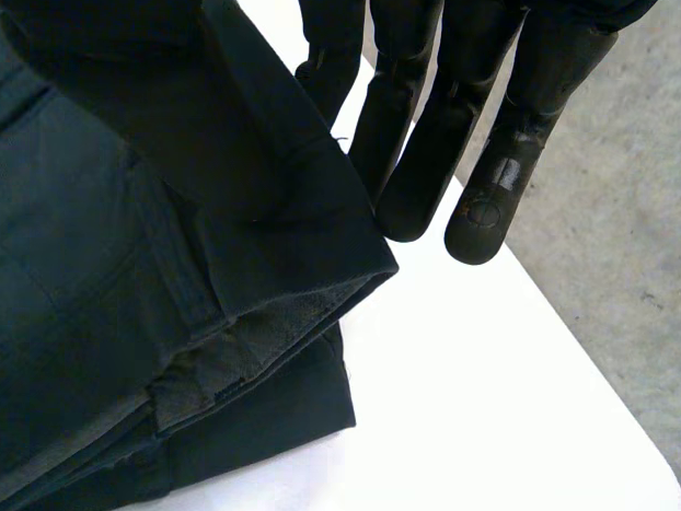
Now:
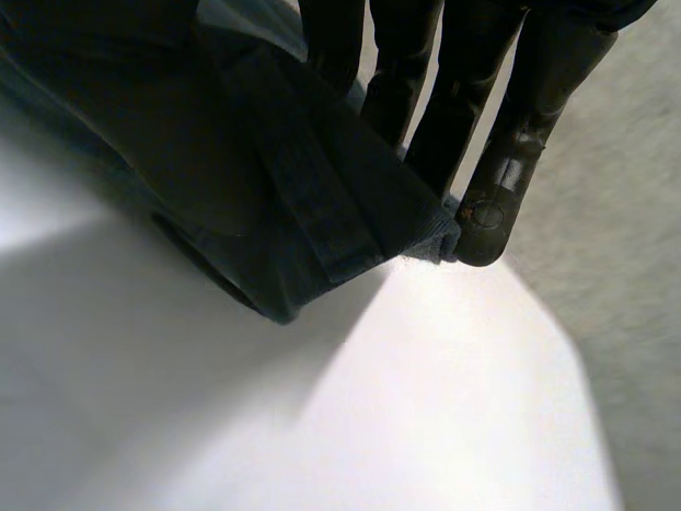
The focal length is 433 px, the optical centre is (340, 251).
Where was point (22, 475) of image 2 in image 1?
out of view
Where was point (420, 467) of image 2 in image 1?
out of view
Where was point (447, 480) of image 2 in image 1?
out of view
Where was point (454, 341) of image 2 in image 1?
[533, 495]
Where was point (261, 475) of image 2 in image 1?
out of view
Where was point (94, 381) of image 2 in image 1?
out of view
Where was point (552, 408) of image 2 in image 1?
out of view
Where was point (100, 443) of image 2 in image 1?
out of view
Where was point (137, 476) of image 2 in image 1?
out of view
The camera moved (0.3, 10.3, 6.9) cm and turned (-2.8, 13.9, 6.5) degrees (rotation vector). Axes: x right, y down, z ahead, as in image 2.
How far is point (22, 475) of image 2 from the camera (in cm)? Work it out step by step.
Match in image 1: out of view, so can't triangulate
Depth: about 10.3 cm
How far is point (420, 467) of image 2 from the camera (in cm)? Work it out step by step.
Match in image 1: out of view, so can't triangulate
Depth: about 21.4 cm
